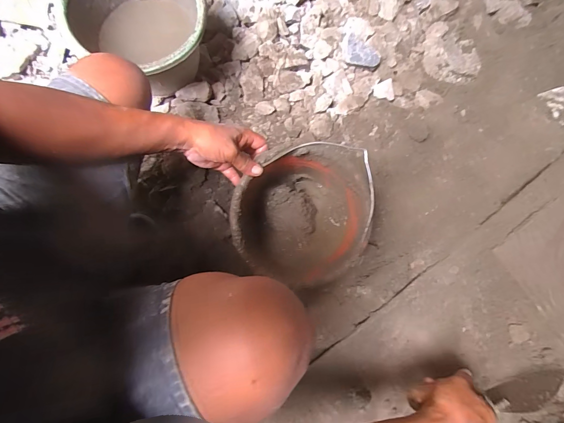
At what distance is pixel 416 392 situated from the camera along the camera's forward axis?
477mm

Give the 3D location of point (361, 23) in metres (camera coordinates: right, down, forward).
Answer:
(0.219, -0.519, 0.861)

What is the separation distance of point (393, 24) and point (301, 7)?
0.262m

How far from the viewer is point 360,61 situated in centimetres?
81.1

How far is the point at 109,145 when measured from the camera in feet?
1.355

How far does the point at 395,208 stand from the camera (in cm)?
69.9

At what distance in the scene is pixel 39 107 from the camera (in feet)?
1.179

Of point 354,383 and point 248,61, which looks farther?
point 248,61

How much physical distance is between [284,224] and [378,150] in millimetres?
305

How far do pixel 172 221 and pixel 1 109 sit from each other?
383mm

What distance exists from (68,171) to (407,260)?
62.9 cm

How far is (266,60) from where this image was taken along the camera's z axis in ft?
2.757

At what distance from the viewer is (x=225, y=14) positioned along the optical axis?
850 millimetres

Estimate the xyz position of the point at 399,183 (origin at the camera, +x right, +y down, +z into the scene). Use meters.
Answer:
(0.271, -0.064, 0.717)

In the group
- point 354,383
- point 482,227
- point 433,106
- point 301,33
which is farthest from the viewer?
point 301,33

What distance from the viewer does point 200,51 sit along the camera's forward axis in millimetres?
809

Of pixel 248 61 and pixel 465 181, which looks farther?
pixel 248 61

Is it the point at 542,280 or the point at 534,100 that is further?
the point at 534,100

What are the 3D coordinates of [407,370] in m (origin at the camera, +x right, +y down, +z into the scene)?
(0.238, 0.302, 0.592)

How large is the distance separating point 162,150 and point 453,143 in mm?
662

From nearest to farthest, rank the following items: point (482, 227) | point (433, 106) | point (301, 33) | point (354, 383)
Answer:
point (354, 383) → point (482, 227) → point (433, 106) → point (301, 33)

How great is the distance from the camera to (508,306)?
2.031 feet

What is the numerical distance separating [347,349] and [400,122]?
0.536 meters
